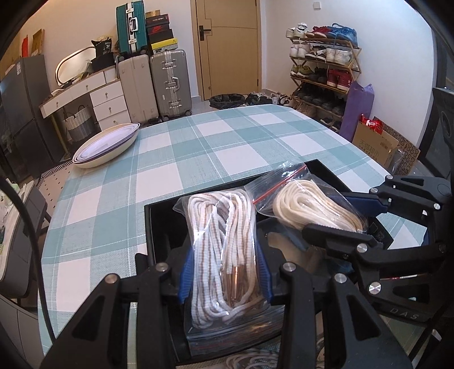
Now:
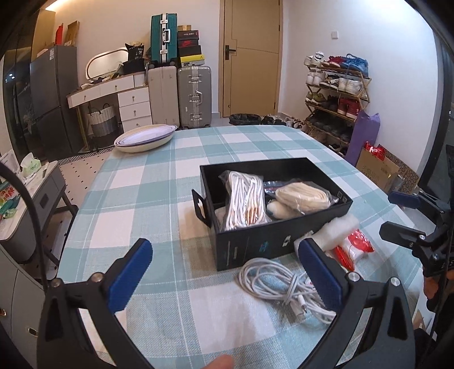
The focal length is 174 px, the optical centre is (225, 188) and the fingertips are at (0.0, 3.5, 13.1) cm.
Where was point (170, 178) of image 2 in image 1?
[129, 202]
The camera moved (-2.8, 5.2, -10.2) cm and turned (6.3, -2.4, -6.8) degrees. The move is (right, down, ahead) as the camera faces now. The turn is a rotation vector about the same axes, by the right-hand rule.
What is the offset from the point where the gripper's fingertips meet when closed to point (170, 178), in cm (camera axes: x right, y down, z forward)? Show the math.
Same point in image 1: (129, 202)
Lens distortion: too large to triangulate
Depth: about 33.9 cm
Right of the camera: about -11.1 cm
Down from the camera: about -2.2 cm
From the fingertips = (right, down, depth) - fingertips = (-11.1, -2.2, 33.9) - (0.0, 3.5, 13.1) = (-11.1, -5.7, 20.8) cm
Between the fingers? no
